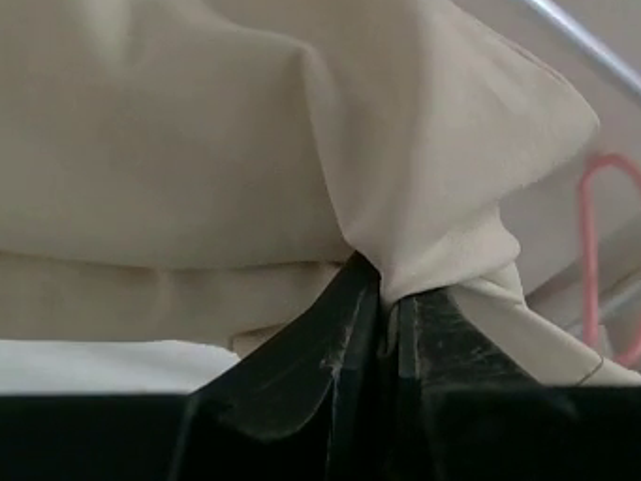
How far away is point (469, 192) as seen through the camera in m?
0.122

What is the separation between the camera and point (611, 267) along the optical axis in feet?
3.821

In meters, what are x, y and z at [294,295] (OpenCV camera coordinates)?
(-0.005, 0.011, 0.156)

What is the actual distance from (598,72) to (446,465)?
2.096 feet

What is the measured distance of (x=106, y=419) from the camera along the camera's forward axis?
0.036 meters

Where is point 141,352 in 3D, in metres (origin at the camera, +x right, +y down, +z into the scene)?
(-0.172, 0.108, 0.762)

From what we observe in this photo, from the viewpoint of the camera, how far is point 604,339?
1130mm

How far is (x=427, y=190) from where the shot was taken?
0.393ft

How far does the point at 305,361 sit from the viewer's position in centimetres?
9.1

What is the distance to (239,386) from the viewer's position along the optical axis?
8.4 cm

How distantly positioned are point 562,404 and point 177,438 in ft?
0.062

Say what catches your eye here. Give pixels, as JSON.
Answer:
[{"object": "trousers", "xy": [155, 119]}]

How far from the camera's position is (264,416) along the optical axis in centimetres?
7.2

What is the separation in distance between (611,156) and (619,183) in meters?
0.086
